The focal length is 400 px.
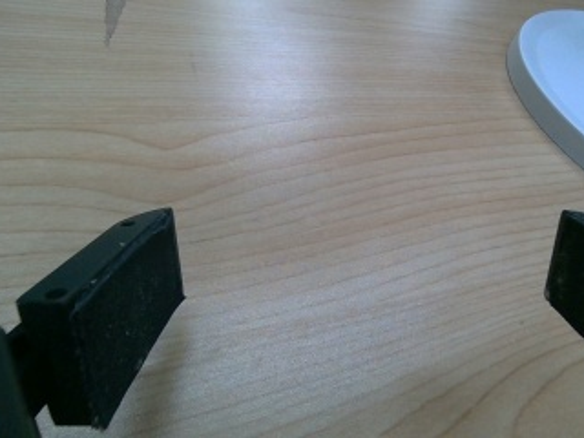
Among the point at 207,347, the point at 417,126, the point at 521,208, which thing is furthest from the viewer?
the point at 417,126

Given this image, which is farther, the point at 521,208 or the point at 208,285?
the point at 521,208

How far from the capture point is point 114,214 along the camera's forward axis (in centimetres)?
12.8

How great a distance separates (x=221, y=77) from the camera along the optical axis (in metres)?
0.177

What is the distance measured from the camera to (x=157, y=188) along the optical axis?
136 millimetres

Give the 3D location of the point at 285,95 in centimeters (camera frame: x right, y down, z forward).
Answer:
(-0.2, -5.4, 17.6)

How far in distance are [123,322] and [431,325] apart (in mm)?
89

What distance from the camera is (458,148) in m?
0.172

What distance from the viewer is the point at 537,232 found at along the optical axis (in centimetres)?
14.9

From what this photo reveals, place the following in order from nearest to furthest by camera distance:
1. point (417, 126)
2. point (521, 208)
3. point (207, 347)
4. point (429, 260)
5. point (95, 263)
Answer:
point (95, 263)
point (207, 347)
point (429, 260)
point (521, 208)
point (417, 126)

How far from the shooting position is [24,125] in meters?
0.145

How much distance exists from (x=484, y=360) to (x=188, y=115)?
13.6 centimetres

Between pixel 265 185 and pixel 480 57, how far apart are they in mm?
170

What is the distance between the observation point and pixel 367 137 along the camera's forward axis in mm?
168

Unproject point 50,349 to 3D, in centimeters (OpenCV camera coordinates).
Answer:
(-3.5, 1.9, 6.1)

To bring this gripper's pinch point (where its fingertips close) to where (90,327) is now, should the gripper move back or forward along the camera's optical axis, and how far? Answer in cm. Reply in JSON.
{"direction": "back", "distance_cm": 5.0}

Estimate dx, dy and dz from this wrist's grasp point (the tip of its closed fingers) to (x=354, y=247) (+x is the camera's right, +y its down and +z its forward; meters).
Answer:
(0.003, 0.002, 0.021)

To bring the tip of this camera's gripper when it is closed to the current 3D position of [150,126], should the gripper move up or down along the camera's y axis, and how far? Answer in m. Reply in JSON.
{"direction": "up", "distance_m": 0.042}

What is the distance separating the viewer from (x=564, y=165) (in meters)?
0.178

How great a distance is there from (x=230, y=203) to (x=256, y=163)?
0.021m

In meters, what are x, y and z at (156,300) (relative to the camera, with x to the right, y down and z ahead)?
(-0.027, 0.016, 0.082)

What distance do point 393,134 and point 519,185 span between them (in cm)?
5.9

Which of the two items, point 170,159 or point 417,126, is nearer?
point 170,159

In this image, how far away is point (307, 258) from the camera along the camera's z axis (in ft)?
0.420

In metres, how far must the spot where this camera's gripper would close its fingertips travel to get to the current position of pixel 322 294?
0.020

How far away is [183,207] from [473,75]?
6.89 inches

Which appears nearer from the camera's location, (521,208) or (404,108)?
(521,208)
